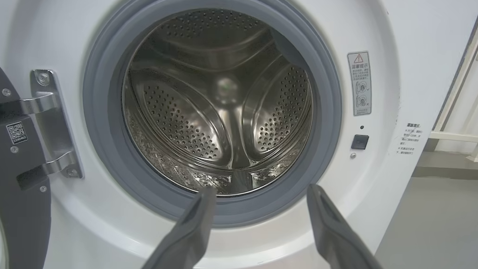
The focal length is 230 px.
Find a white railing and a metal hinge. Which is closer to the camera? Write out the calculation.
White railing: pixel (470, 121), depth ≈ 128.6 cm
Metal hinge: pixel (44, 107), depth ≈ 23.3 cm
Compare the depths: 23.3 < 128.6
Answer: metal hinge
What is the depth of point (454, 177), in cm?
125.4
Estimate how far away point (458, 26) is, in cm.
24.9
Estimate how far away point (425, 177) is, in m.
1.214
